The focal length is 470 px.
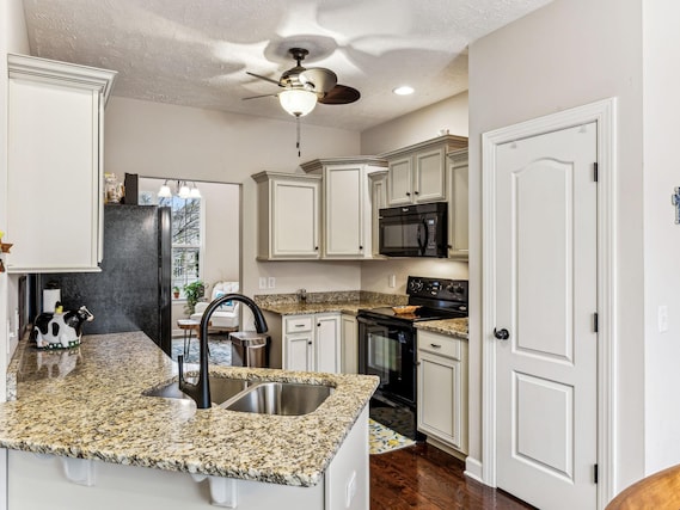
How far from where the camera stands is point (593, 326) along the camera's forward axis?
2.19 metres

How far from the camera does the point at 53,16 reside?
2519mm

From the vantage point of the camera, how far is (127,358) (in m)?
2.27

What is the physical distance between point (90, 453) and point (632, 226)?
7.17ft

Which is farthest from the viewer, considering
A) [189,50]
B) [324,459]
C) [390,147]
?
[390,147]

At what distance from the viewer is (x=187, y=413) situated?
147 centimetres

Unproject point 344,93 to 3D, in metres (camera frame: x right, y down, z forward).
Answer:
(0.03, -1.06, 3.09)

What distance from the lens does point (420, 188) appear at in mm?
3734

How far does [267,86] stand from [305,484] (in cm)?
323

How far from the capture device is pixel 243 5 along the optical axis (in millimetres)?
2416

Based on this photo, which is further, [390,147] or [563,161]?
[390,147]

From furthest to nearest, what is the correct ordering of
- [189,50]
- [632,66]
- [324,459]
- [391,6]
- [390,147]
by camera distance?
[390,147], [189,50], [391,6], [632,66], [324,459]

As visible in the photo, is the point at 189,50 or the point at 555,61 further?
the point at 189,50

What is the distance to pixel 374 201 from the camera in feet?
14.3

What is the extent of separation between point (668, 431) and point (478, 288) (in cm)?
110

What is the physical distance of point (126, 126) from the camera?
386cm

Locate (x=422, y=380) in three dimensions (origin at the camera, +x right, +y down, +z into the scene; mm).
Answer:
(579, 881, 3302)

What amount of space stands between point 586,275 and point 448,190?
4.61 ft

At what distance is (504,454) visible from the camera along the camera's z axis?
2614 millimetres

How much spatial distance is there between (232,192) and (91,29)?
5.48 metres

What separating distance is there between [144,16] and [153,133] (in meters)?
1.57

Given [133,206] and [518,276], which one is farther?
[133,206]

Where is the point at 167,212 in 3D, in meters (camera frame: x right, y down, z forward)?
(-1.21, -0.30, 3.30)
